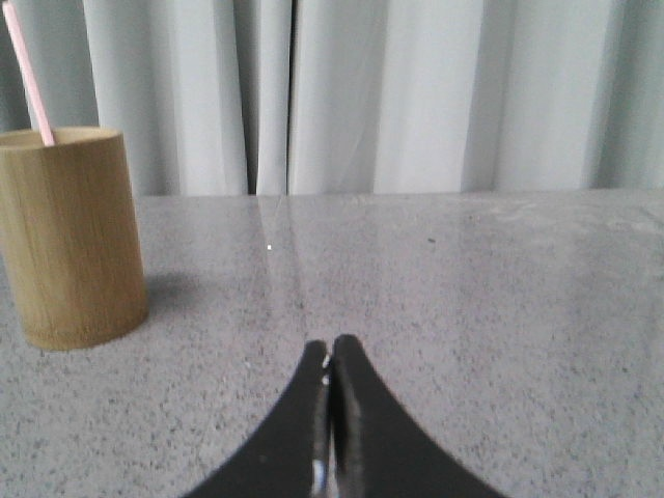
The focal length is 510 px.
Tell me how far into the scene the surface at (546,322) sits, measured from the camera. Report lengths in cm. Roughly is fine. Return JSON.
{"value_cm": 35}

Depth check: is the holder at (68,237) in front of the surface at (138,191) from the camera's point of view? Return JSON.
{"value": true}

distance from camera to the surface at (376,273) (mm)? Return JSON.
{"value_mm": 438}

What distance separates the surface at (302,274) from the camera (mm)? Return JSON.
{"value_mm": 437}

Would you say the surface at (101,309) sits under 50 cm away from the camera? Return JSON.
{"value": true}

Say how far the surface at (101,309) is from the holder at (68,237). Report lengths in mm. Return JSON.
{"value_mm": 52}

